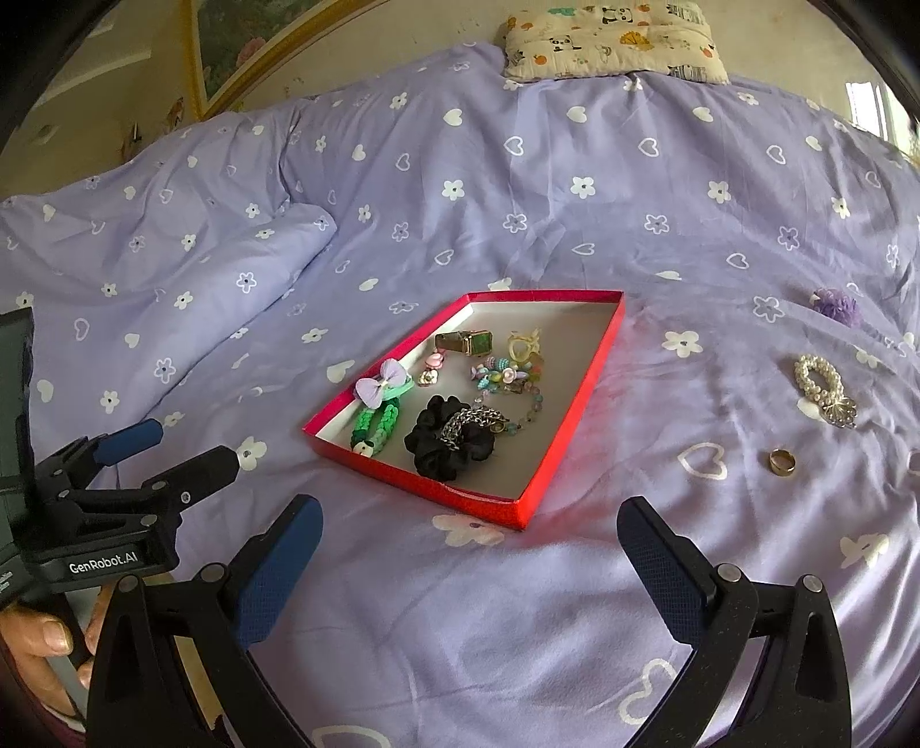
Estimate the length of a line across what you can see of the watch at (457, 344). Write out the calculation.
True size ~ 6.1 cm
Endpoints: (434, 344), (492, 344)
Size in pixels = 492 - 434 = 58 px
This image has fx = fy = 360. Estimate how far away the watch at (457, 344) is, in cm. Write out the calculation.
Depth = focal length * true size / size in pixels = 360 * 6.1 / 58 = 37.9 cm
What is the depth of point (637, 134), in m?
0.438
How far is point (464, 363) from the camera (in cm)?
36.1
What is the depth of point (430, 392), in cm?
33.5
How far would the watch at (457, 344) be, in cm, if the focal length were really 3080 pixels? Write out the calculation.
Depth = focal length * true size / size in pixels = 3080 * 6.1 / 58 = 323.9 cm
